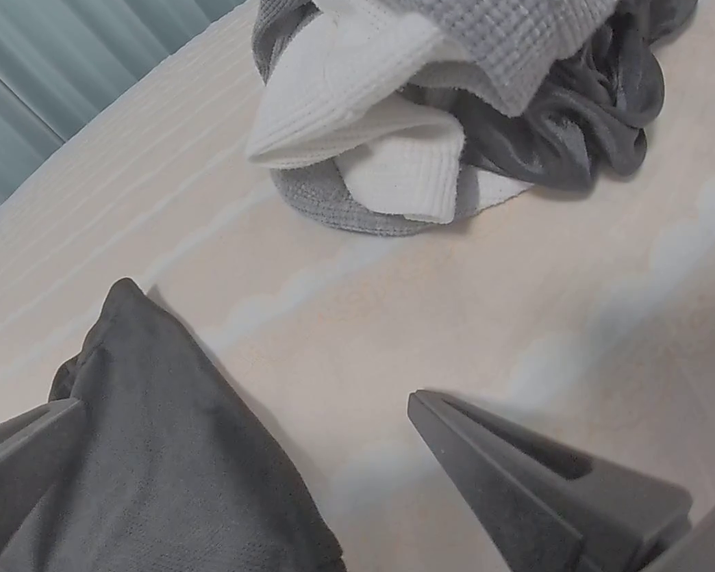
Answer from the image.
Tell me: the surface at [418, 143] or the surface at [139, 174], which is nearer the camera?
1) the surface at [418, 143] 2) the surface at [139, 174]
=> 1
how far away is the surface at [23, 83] from the camera in this shot
1) 10.4 cm 2) 78.4 cm 3) 20.3 cm 4) 39.9 cm
=> 2
In this picture, how far from the camera is the surface at [520, 167]?
1) 7.4 cm 2) 12.0 cm
=> 2
How far away from the viewer does the surface at [381, 238] sit?
1) 14.9 cm 2) 29.3 cm
=> 1
Compare the surface at [381, 284] with the surface at [204, 248]: which one is closer to the camera?
1) the surface at [204, 248] 2) the surface at [381, 284]
=> 2
Can you estimate how far the surface at [139, 174] is from the surface at [381, 284]?
1) 30.4 cm 2) 64.6 cm
=> 1
